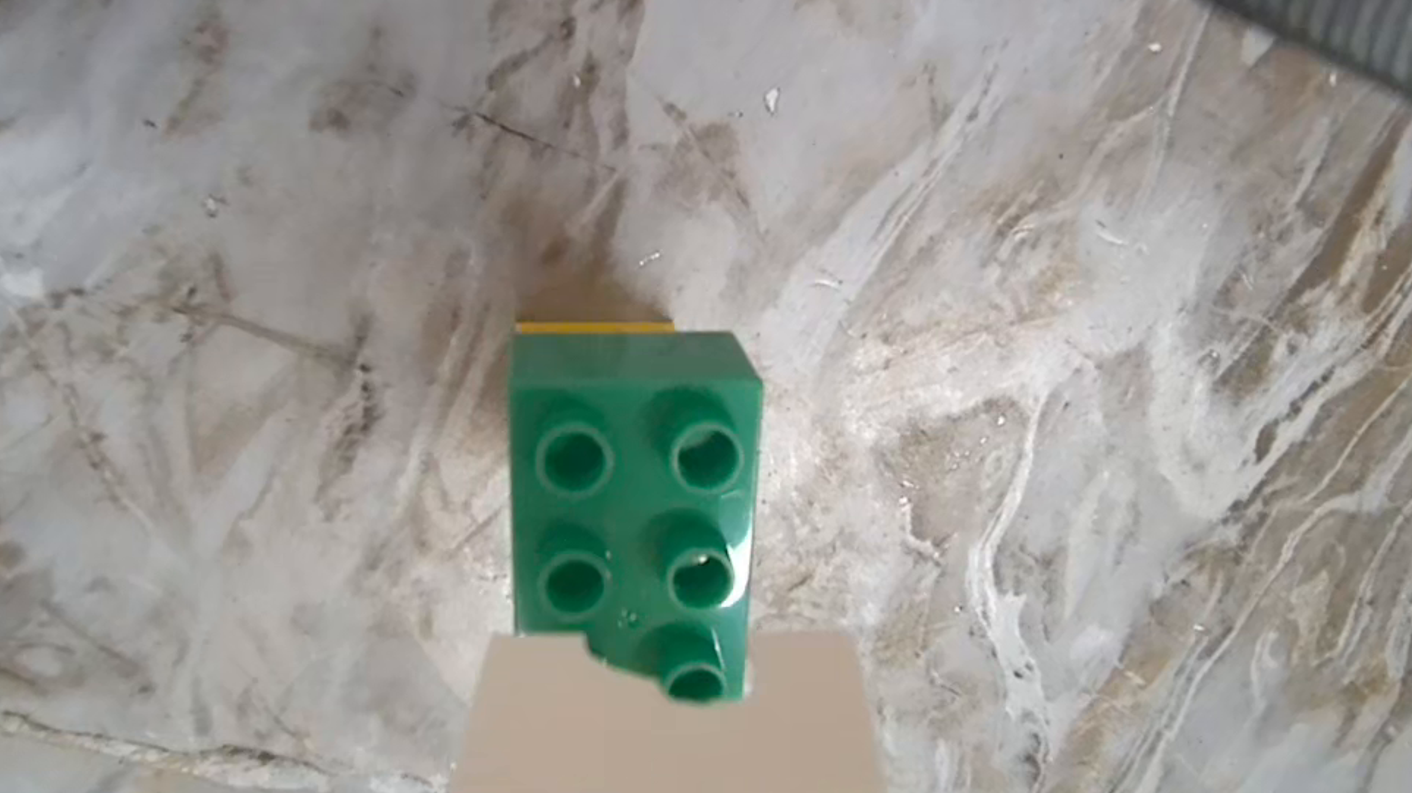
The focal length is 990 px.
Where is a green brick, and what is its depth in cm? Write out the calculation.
Position in the image: (634, 411)
Edge pixels: (511, 511), (752, 517)
Apparent span = √((752 − 511)² + (517 − 511)²) = 241 px
Actual span ≈ 3.1 cm
Distance = focal length × actual span / apparent span = 990 × 3.1 / 241 = 12.7 cm
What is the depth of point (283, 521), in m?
0.20
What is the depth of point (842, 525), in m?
0.22
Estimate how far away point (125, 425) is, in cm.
19.1
